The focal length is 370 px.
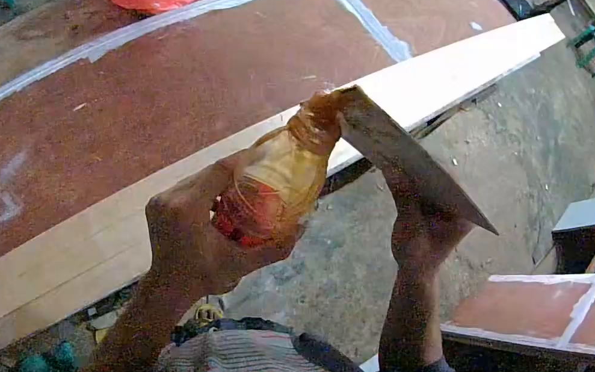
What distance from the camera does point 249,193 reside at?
272 mm

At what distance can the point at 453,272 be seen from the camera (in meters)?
1.66

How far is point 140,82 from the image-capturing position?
0.66 metres

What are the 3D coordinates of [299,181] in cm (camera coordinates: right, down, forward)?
(0.2, -0.3, 24.4)

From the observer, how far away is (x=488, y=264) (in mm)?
1823

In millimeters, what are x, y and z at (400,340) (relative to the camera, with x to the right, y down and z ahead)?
(112, 153, 348)

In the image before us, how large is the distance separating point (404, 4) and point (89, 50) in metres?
0.85

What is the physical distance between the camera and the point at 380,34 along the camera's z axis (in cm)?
88.8

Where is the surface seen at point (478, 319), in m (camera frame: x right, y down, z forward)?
(0.840, 0.561, 1.445)

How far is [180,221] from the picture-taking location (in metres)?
0.27

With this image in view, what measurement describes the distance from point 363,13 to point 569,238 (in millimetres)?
2193

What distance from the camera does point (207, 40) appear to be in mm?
739

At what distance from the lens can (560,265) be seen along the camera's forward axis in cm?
196.3

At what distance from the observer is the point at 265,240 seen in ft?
0.91
